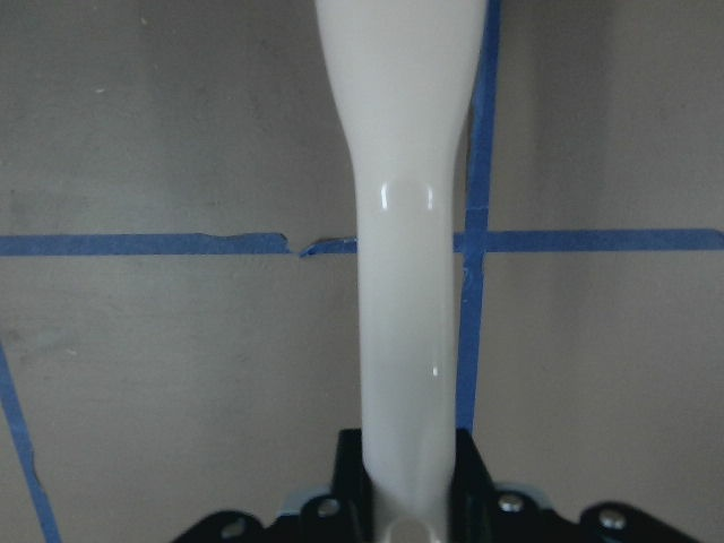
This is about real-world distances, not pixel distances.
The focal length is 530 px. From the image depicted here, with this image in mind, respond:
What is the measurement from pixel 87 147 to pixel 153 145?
0.094 feet

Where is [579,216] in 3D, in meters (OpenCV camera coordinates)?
(0.093, -0.024, 0.225)

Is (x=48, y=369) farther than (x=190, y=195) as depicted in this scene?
Yes

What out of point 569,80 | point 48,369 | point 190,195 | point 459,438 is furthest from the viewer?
point 48,369

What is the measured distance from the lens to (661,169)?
0.216m

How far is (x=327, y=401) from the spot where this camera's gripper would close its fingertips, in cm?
11.0

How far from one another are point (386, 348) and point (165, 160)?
0.491 ft

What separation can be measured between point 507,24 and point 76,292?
22.3 cm

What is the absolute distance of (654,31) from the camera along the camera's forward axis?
0.197m

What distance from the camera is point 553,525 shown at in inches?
4.25

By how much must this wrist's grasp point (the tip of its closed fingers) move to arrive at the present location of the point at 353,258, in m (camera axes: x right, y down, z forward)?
(-0.017, -0.065, 0.076)

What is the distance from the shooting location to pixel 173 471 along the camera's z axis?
287mm

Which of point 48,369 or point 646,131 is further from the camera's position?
point 48,369

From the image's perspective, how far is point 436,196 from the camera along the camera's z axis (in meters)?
0.121

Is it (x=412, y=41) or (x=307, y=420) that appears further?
(x=307, y=420)

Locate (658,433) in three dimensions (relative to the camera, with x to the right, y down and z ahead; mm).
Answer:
(149, 81, 265)

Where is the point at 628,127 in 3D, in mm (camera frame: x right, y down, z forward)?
(106, -59, 211)

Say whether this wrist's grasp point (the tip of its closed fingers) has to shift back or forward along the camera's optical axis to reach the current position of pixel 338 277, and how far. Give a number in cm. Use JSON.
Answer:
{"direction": "forward", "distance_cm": 8.0}

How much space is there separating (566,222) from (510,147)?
4.1cm

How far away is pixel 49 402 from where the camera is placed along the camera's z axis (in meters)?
0.274

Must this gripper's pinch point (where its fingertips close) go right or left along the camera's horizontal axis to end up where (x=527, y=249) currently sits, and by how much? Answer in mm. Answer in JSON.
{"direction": "right", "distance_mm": 60}

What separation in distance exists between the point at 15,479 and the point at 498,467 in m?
0.269

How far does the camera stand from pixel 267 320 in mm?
250

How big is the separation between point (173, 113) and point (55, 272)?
0.097m

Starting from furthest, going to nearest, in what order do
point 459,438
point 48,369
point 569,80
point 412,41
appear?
point 48,369
point 569,80
point 459,438
point 412,41

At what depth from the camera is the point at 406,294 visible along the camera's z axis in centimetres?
12.1

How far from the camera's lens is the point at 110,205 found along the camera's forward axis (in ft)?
0.762
